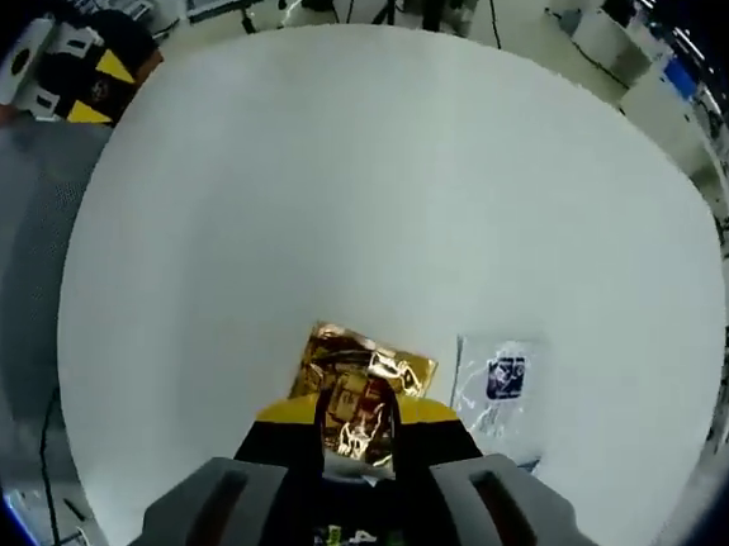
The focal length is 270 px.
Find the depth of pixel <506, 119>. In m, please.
The camera is 0.160 m from pixel <506, 119>.

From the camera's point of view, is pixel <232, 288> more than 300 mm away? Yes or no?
No.

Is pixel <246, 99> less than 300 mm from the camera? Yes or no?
Yes.

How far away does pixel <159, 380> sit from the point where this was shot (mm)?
121 mm.

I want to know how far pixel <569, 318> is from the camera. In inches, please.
Depth: 5.2 in.

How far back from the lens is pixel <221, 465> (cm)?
Estimated at 5.1 cm.

